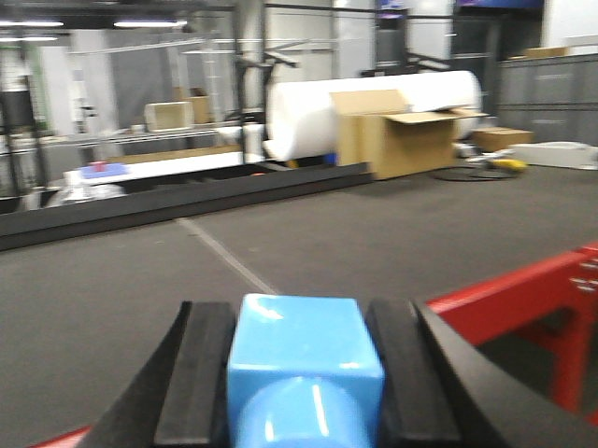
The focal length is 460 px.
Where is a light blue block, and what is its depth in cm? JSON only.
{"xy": [303, 359], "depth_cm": 8.9}
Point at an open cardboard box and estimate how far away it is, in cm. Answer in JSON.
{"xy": [402, 136], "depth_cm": 173.9}
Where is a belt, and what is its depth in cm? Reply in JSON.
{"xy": [112, 281], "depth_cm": 97.6}
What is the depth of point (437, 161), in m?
1.871
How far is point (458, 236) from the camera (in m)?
1.092
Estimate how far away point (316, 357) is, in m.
0.090
